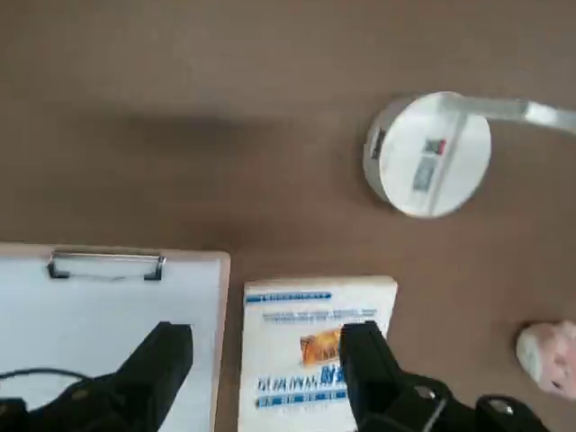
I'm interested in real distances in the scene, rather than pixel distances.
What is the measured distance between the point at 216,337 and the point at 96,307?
0.399 feet

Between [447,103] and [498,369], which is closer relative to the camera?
[447,103]

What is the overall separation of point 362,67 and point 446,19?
9.1 cm

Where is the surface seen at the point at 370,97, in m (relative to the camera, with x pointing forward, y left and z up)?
(0.325, -0.075, 0.115)

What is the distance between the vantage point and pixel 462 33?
0.324 m

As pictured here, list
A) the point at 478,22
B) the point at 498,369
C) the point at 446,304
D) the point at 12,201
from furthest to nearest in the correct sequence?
the point at 498,369 > the point at 446,304 > the point at 478,22 > the point at 12,201

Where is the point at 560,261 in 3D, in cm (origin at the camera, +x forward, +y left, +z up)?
(45.8, -35.8, -5.5)

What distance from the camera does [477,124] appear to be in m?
0.319

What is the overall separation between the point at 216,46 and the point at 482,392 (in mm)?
580

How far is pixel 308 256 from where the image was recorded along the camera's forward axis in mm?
368

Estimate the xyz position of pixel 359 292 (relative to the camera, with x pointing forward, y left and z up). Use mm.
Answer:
(379, -75, -80)

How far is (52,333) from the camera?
328 mm

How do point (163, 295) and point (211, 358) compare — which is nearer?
point (163, 295)

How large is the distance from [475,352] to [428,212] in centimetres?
26.4

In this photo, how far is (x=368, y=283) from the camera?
1.251 feet

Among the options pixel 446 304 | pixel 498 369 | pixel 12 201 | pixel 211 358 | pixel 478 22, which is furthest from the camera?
pixel 498 369

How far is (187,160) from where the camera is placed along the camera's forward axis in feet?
1.011

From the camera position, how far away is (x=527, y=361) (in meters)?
0.462

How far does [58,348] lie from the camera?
1.099 ft

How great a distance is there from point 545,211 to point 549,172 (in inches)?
2.00

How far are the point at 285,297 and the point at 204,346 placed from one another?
10.3cm

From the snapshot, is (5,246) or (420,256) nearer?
(5,246)

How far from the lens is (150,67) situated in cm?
27.7
